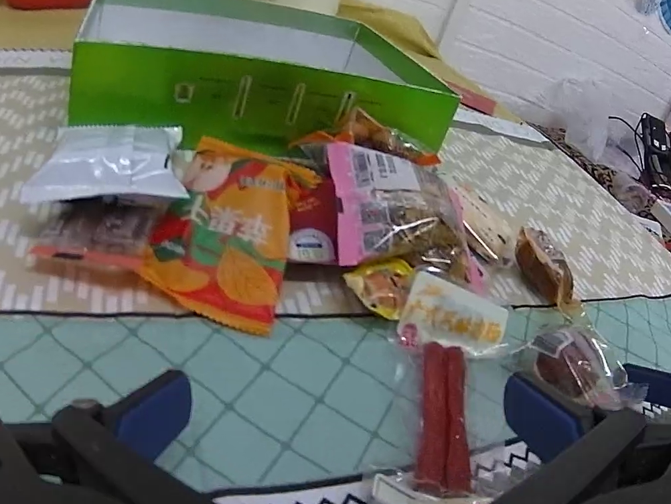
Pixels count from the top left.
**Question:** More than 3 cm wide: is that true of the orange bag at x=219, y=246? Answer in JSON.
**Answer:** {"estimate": true}

